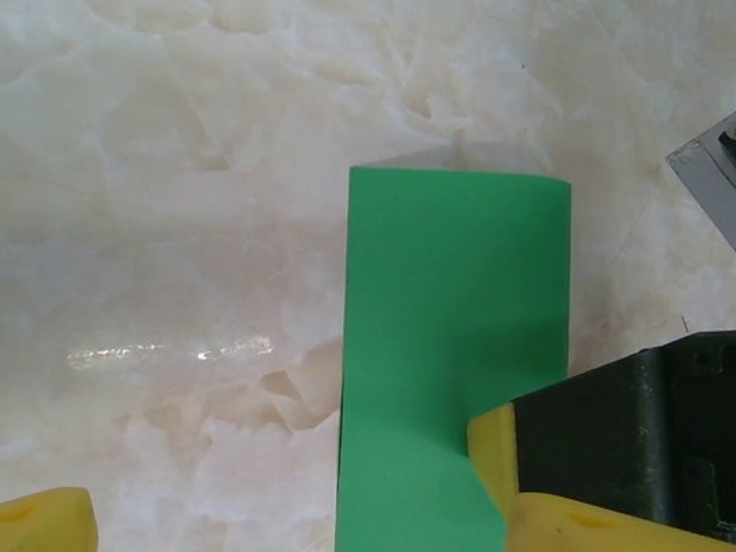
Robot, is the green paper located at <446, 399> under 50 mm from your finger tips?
no
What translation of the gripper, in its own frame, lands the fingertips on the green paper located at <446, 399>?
53 mm to the right, then 43 mm down, then 98 mm forward
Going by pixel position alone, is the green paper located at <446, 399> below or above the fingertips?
above
